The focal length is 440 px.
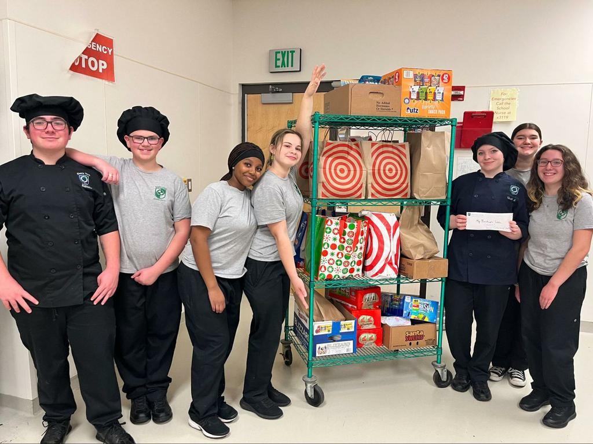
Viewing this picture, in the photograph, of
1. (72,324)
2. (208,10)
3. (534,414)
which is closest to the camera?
(72,324)

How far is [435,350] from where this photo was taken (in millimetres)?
2807

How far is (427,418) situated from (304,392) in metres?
0.71

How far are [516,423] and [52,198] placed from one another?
261cm

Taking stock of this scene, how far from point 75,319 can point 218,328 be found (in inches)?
25.9

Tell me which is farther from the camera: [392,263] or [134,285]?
[392,263]

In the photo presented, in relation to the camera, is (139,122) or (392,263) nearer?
(139,122)

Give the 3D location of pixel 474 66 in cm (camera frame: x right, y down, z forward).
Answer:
(154, -135, 380)

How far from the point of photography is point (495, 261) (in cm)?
252

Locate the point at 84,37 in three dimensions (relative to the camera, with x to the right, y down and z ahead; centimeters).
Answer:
(-126, -110, 261)

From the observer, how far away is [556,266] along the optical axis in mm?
2344

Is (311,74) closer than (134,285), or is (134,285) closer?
(134,285)

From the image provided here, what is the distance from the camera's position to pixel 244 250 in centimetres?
224

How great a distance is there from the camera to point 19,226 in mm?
1920

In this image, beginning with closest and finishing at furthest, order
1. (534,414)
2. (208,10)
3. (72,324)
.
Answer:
1. (72,324)
2. (534,414)
3. (208,10)

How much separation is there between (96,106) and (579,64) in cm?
369

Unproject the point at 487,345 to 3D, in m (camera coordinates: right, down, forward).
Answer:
(1.14, 0.74, 2.63)

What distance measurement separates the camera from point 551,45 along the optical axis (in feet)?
11.9

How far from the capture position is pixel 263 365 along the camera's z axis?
7.84 feet

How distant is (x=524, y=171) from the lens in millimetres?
2773

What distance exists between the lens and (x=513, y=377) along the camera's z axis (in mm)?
2830

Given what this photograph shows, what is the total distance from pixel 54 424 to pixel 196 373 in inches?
28.3

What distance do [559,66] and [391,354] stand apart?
2.79 metres
